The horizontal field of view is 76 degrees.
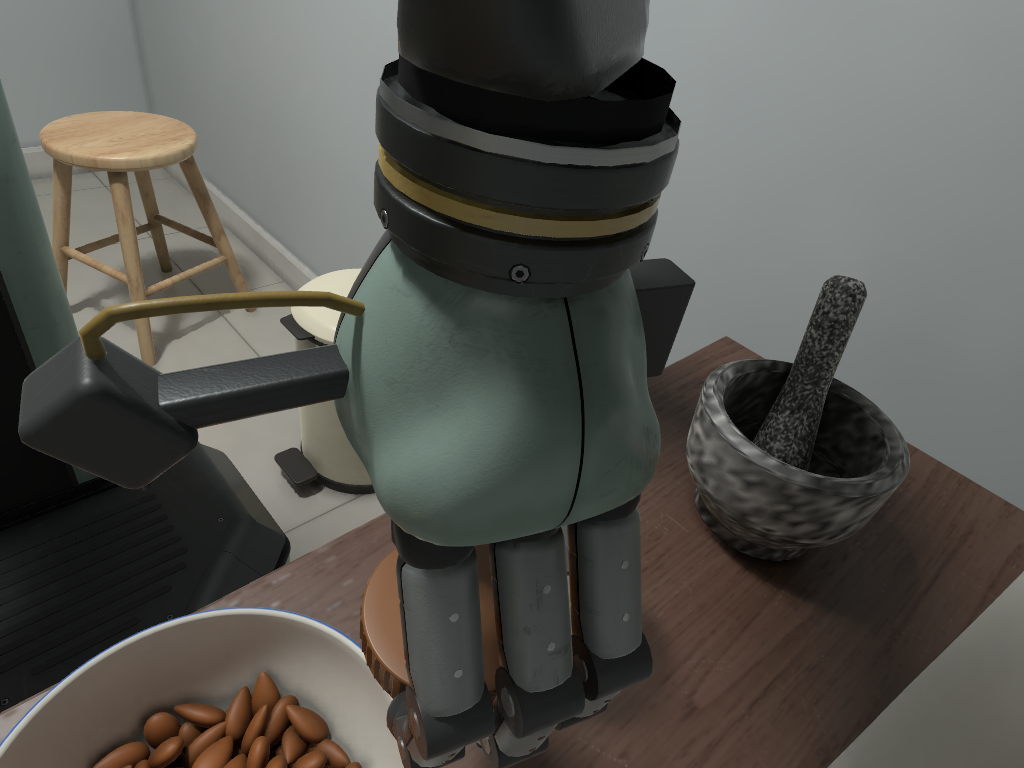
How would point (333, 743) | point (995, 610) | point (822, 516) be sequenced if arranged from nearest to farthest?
point (995, 610)
point (333, 743)
point (822, 516)

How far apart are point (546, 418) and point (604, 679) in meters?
0.085

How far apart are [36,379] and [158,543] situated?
0.843m

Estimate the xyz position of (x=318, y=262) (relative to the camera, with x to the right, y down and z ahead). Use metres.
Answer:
(-0.497, -0.312, 1.697)

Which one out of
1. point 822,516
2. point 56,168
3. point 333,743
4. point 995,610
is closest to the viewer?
point 995,610

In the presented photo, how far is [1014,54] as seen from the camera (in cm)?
56.7

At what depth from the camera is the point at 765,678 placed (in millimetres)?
373

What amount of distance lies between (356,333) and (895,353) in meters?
0.735

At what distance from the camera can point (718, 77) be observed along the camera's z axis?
76.4 cm

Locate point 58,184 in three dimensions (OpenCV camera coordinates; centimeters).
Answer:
(-96.6, -42.5, 140.7)

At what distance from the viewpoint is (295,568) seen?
38.5cm

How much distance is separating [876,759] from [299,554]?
1.076 metres

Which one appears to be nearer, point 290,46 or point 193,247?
point 290,46

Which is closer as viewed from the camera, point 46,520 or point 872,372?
point 872,372

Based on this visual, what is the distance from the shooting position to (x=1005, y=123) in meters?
0.586

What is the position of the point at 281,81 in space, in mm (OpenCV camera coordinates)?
(-534, -701, 1530)

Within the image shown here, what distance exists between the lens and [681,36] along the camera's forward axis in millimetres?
781

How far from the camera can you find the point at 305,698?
0.974 ft

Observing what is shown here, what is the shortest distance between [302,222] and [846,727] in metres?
1.627

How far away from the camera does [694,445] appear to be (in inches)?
16.95

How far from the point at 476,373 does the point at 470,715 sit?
0.088m

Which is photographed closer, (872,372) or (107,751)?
(107,751)

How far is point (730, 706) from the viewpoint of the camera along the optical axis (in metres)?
0.357
